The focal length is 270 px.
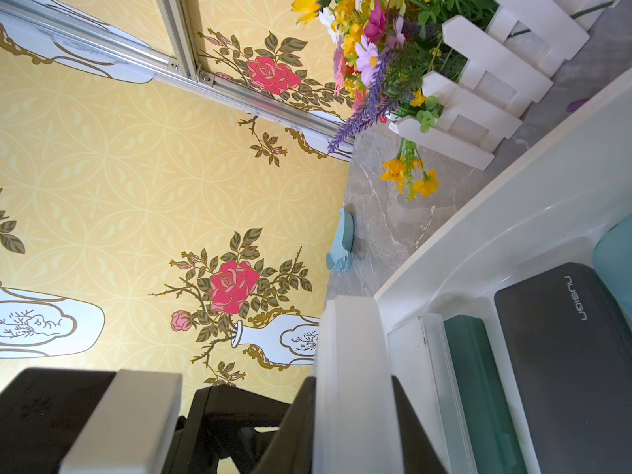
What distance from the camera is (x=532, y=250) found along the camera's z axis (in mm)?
200

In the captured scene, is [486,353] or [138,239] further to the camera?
[138,239]

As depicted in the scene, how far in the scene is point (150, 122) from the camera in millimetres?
671

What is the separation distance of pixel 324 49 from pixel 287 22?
0.07 meters

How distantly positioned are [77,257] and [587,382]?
2.721 ft

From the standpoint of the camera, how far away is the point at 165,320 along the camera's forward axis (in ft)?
2.22

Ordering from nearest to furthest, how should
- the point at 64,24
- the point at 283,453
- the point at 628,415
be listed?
the point at 283,453 → the point at 628,415 → the point at 64,24

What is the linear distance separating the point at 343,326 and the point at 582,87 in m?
0.27

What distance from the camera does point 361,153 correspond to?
61.6 cm

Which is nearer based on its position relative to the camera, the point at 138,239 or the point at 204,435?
the point at 204,435

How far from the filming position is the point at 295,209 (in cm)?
75.9

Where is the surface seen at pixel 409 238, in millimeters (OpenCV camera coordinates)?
(137, 2, 373)

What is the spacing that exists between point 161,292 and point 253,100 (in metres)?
0.49

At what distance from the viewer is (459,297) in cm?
26.5

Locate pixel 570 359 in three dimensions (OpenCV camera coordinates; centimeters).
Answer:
(15.8, 7.1, 14.8)

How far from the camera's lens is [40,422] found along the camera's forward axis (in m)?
0.08

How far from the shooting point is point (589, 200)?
0.16 metres

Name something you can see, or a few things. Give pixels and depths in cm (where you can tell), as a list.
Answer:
- dark grey case [574,369]: 14.4 cm
- clear-and-green case [472,390]
- pencil case [349,360]: 7.8 cm
